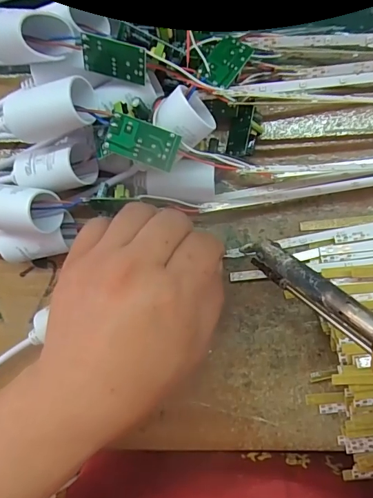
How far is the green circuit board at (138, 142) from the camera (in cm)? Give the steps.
Opposite edges: (106, 131), (177, 155)
True size ≈ 4.0 cm
Apparent size = √((177 - 106)² + (155 - 131)²) = 75 px
Focal length ≈ 400 px
Distance = focal length × true size / apparent size = 400 × 4.0 / 75 = 21.3 cm
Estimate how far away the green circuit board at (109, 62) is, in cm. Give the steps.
Opposite edges: (82, 50), (145, 67)
True size ≈ 3.5 cm
Apparent size = √((145 - 82)² + (67 - 50)²) = 65 px
Distance = focal length × true size / apparent size = 400 × 3.5 / 65 = 21.5 cm
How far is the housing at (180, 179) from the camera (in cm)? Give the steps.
Opposite edges: (134, 178), (215, 193)
True size ≈ 5.5 cm
Apparent size = √((215 - 134)² + (193 - 178)²) = 82 px
Distance = focal length × true size / apparent size = 400 × 5.5 / 82 = 26.8 cm
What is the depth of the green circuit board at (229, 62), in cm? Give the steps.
Opposite edges: (238, 38), (210, 85)
True size ≈ 3.2 cm
Apparent size = √((238 - 210)² + (85 - 38)²) = 55 px
Distance = focal length × true size / apparent size = 400 × 3.2 / 55 = 23.3 cm
